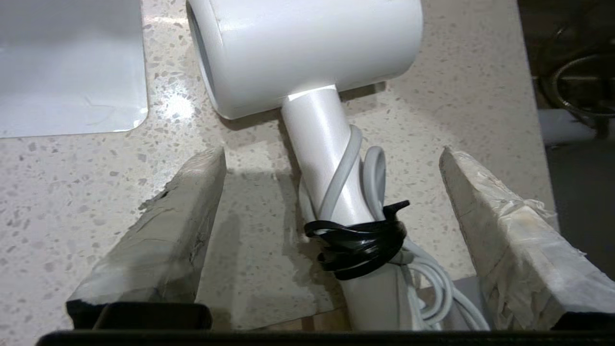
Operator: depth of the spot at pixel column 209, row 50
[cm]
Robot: About 14.0 centimetres from the camera.
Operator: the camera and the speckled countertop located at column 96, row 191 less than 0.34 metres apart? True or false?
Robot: True.
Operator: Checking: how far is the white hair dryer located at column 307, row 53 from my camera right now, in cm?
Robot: It's roughly 15.2 centimetres from the lens.
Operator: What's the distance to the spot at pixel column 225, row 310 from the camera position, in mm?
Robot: About 184 millimetres from the camera.
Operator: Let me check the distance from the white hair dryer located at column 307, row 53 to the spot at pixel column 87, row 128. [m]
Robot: The distance is about 0.135 metres.
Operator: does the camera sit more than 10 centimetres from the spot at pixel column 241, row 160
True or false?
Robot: True.
